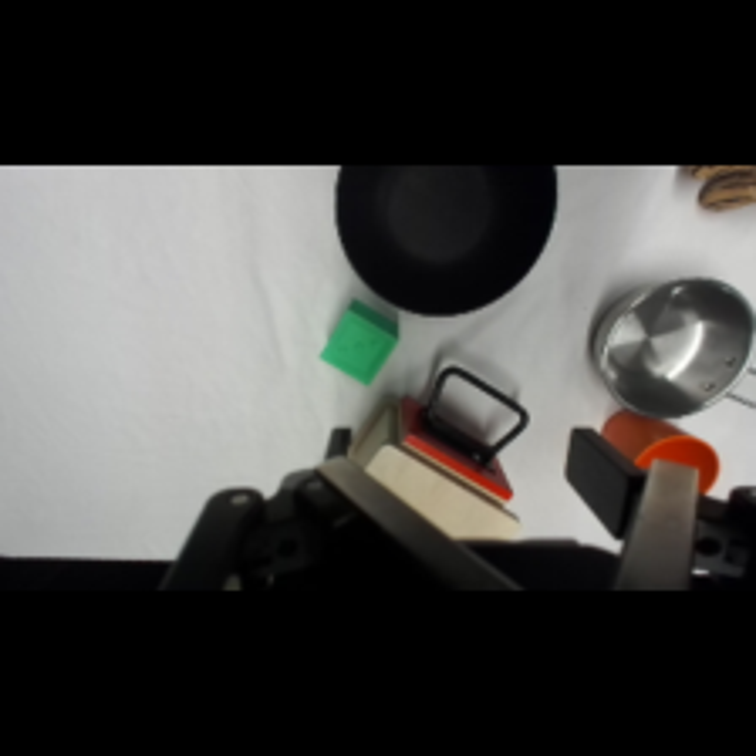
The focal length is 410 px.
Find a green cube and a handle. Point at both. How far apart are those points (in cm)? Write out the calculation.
Green cube: at (362, 342), depth: about 38.5 cm
Handle: at (484, 453), depth: about 40.7 cm
Difference in the image plane: about 16.2 cm
Depth difference = 40.7 - 38.5 = 2.2 cm
Distance = sqrt(difference in the image plane^2 + depth difference^2) = sqrt(16.2^2 + 2.2^2) = 16.3 cm
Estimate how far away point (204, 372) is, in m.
0.455
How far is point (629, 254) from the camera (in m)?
0.399
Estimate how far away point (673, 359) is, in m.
0.431
